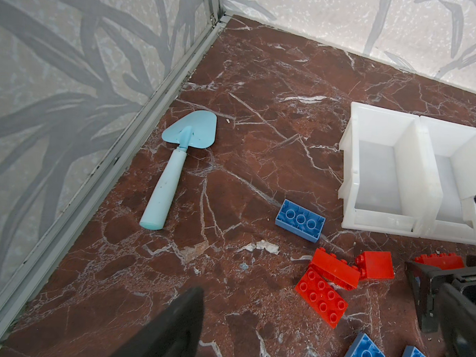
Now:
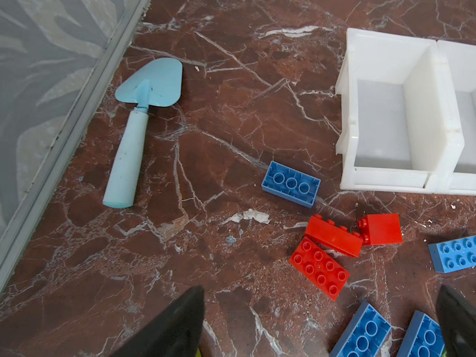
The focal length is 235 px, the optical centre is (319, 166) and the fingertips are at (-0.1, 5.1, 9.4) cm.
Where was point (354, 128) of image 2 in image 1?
[356, 177]
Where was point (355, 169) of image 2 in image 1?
[355, 211]
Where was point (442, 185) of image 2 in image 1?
[427, 230]
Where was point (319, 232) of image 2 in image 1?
[323, 263]
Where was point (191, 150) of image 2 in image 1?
[217, 185]
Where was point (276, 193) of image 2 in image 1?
[286, 227]
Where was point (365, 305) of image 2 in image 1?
[360, 335]
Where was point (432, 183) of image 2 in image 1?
[418, 228]
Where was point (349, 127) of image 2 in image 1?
[351, 176]
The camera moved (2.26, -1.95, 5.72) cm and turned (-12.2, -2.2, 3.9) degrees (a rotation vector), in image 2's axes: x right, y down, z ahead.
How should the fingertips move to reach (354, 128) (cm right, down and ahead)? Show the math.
In image 1: (356, 177)
Lens distortion: small
Without the rotation = (356, 177) rotated by (12.2, 2.2, -3.9) degrees = (365, 124)
Shift in x = 365 − 354 = 11 px
Pixels from centre = 365 − 319 = 46 px
Depth = (focal length × move right − pixels from centre × move ahead) ÷ shift = (235 × 2.26 − 46 × 5.72) ÷ 11 = (531.1 − 263.12) ÷ 11 = 267.98 ÷ 11 = 24.4 cm
Right of the camera ≈ 3.7 cm
Down from the camera ≈ -3.7 cm
From the fingertips = (right, down, depth) − fingertips = (3.7, -3.7, 24.4) − (-0.1, 5.1, 9.4) = (3.8, -8.8, 15.0) cm
Between the fingers? no
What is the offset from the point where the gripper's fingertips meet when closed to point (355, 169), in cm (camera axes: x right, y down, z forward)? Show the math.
In image 1: (355, 211)
Lens distortion: small, but non-square pixels can throw off triangulation
Depth by eye ≈ 27.3 cm
Right of the camera = (x − centre x) × depth ÷ focal length = (355 − 319) × 27.3 ÷ 235 = 4.2 cm
Down from the camera = (y − centre y) × depth ÷ focal length = (169 − 166) × 27.3 ÷ 235 = 0.3 cm
From the fingertips = (right, down, depth) − fingertips = (4.2, 0.3, 27.3) − (-0.1, 5.1, 9.4) = (4.3, -4.8, 17.9) cm
Between the fingers? no
